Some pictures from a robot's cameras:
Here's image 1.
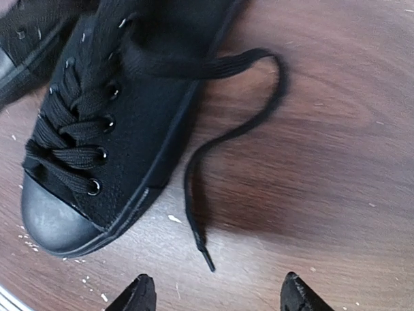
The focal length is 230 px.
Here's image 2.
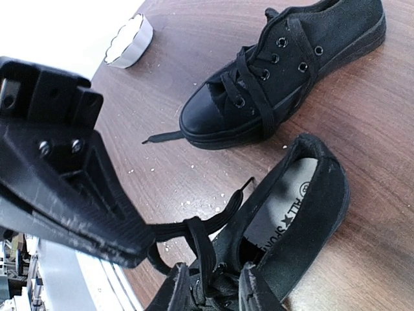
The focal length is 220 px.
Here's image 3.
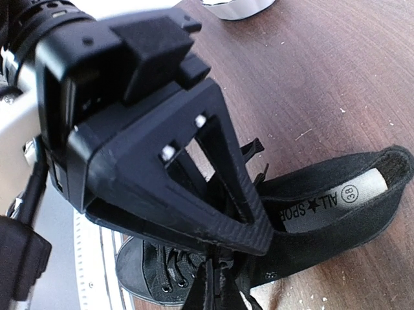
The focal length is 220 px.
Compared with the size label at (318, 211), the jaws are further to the left in the image.
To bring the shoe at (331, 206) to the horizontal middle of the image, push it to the left.
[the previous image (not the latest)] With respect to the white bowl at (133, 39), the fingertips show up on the right side of the frame.
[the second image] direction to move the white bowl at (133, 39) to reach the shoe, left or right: right
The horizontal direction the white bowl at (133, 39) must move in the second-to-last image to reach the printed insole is right.
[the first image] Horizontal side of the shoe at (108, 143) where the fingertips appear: right
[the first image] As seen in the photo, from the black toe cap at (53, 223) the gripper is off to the right.
